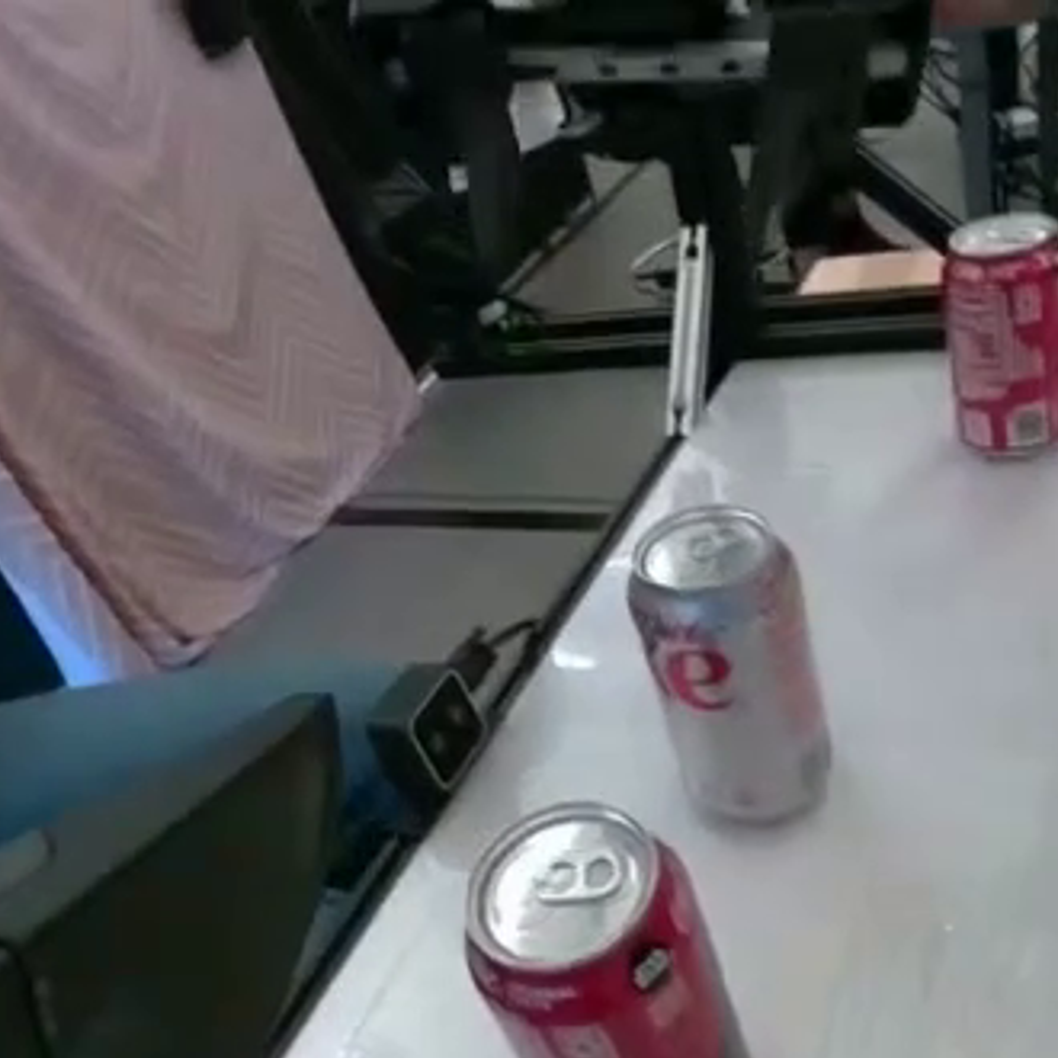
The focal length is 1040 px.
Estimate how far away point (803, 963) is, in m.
0.380
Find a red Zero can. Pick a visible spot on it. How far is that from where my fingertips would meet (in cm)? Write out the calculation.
Where the fingertips would meet: at (721, 759), depth ≈ 10.9 cm
Red Zero can: at (1011, 261), depth ≈ 52.6 cm
Forward = object depth - fingertip depth = 52.6 - 10.9 = 41.7 cm
Right of the fingertips ≈ 18.8 cm
Down from the fingertips ≈ -18.2 cm
Distance = √(forward² + right² + down²) = √(41.7² + 18.8² + (-18.2)²) = 49.2 cm
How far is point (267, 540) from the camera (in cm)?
238.3
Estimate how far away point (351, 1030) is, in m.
0.411
